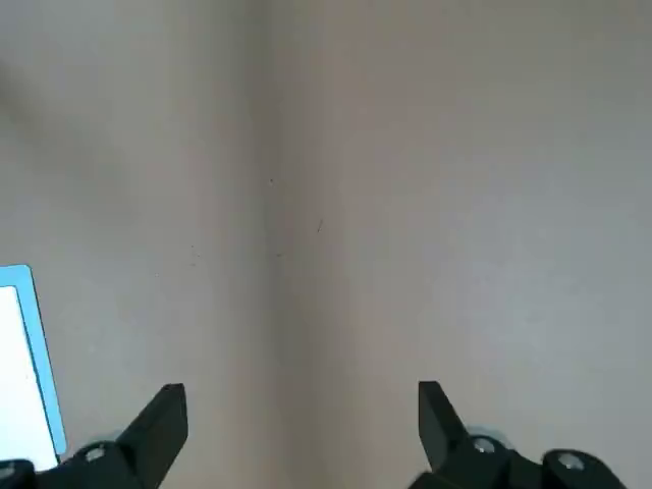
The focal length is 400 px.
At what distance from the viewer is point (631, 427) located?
602 millimetres

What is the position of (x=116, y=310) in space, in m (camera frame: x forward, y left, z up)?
(0.604, 0.324, -0.099)

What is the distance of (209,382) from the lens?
612 millimetres

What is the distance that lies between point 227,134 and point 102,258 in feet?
0.879

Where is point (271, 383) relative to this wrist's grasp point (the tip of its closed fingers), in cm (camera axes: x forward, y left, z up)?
(45.6, 7.8, -15.9)

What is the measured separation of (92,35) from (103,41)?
18 mm

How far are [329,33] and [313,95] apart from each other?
90 mm

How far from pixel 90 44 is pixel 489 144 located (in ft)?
1.966

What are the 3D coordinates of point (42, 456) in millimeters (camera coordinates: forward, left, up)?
(619, 450, -333)

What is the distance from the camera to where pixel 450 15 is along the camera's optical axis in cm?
55.7

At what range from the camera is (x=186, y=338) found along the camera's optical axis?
23.88 inches

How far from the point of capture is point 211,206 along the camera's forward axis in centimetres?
58.7

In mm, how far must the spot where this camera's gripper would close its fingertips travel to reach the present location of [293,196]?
450

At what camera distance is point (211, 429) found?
0.617 metres

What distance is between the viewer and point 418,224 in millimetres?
589

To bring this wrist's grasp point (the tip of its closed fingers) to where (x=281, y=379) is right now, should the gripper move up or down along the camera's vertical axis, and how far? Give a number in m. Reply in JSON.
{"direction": "down", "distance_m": 0.152}

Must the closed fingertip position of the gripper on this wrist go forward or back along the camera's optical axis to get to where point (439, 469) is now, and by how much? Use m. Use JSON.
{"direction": "back", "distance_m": 0.066}

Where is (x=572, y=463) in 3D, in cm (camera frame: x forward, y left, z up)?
(8.9, -5.5, -4.9)

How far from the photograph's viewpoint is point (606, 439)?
23.77 inches

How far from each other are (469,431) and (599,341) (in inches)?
9.47

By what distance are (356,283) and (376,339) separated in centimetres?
9.2

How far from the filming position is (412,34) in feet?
1.840
